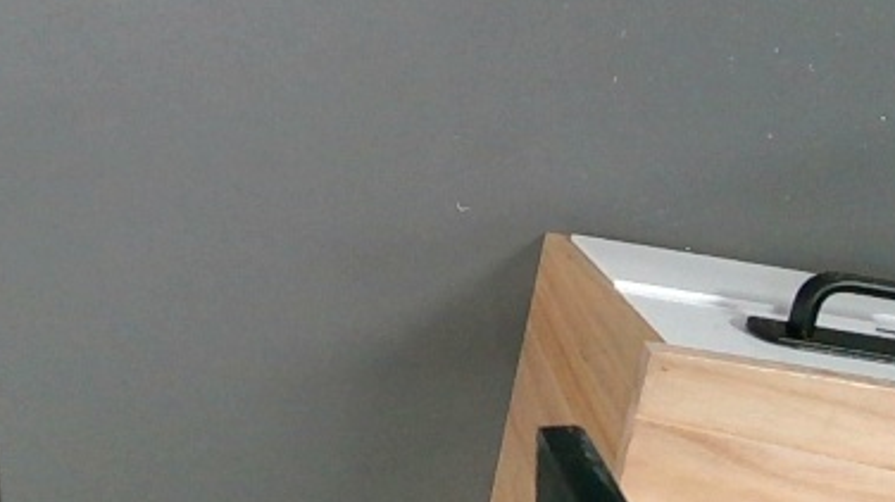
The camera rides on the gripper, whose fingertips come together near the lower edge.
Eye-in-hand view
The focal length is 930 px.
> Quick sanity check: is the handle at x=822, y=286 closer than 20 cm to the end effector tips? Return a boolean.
False
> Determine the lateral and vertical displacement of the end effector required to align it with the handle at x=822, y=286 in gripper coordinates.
Right: 24.4 cm; down: 3.1 cm
